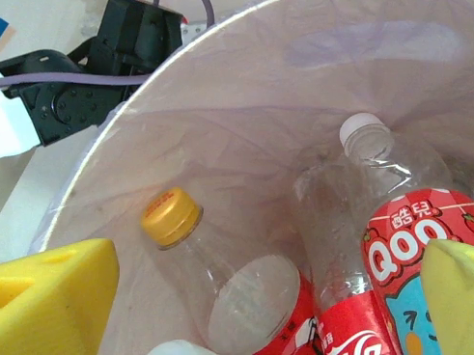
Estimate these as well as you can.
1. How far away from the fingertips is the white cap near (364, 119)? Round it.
6 in
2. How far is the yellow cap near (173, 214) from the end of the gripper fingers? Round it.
5 in
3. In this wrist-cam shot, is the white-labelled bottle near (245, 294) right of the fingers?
no
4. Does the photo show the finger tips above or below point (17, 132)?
below
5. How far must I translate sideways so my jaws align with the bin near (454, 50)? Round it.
right 3 in
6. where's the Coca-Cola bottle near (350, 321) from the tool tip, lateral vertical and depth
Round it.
right 2 in / down 4 in / forward 2 in
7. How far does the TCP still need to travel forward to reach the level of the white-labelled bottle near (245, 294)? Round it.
3 in
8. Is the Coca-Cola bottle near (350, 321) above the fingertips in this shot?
no
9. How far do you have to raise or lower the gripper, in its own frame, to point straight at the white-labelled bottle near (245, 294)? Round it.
down 4 in
